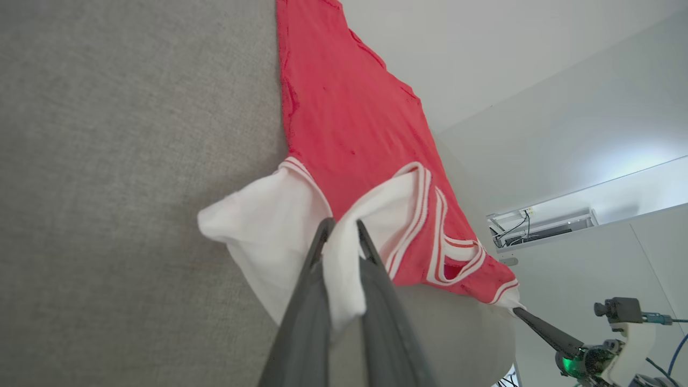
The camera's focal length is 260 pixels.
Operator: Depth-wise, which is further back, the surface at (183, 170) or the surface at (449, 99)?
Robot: the surface at (449, 99)
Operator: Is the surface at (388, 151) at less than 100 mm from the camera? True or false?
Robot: false
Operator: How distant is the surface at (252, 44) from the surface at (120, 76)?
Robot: ~103 mm
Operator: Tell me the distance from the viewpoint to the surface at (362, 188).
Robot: ~221 mm
